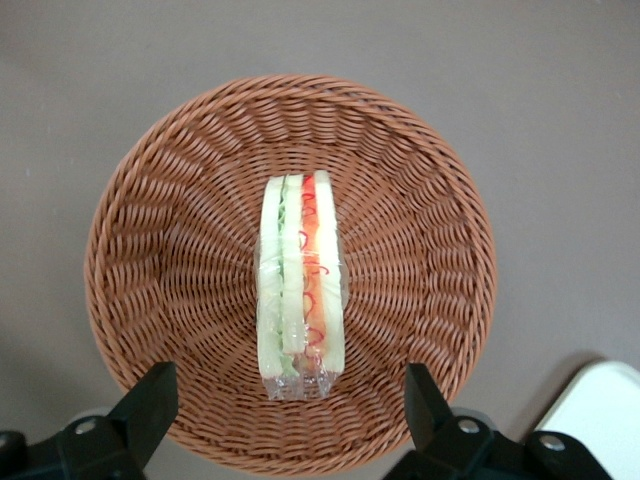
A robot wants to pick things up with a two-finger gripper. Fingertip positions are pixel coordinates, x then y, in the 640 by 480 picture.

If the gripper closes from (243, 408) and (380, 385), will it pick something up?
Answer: No

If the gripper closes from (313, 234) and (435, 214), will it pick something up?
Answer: No

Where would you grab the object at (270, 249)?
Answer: [[231, 307], [372, 292]]

